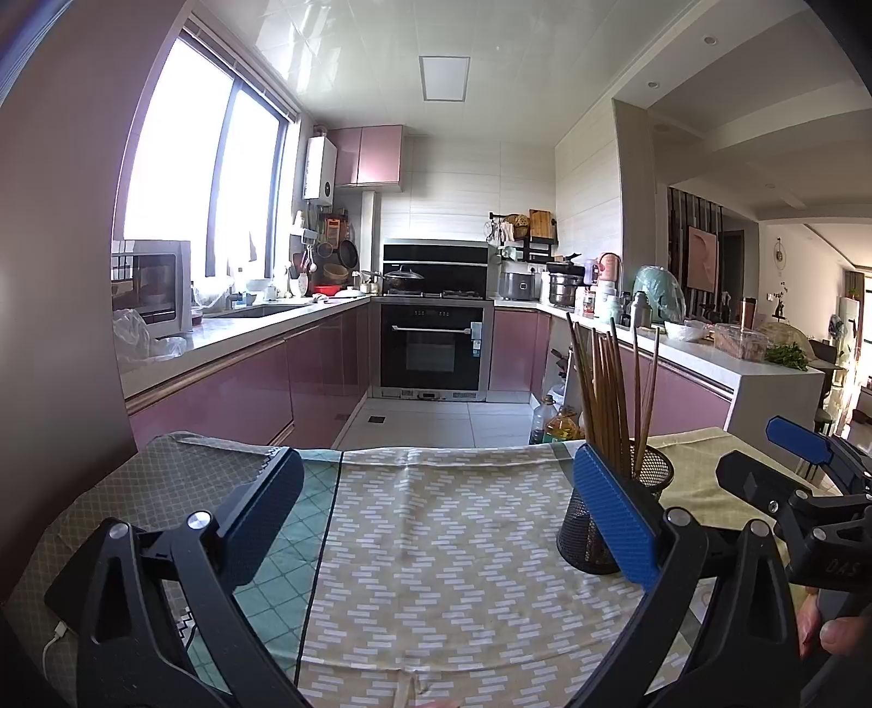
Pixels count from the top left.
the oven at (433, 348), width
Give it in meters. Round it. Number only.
0.9
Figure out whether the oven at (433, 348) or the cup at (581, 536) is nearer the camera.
cup
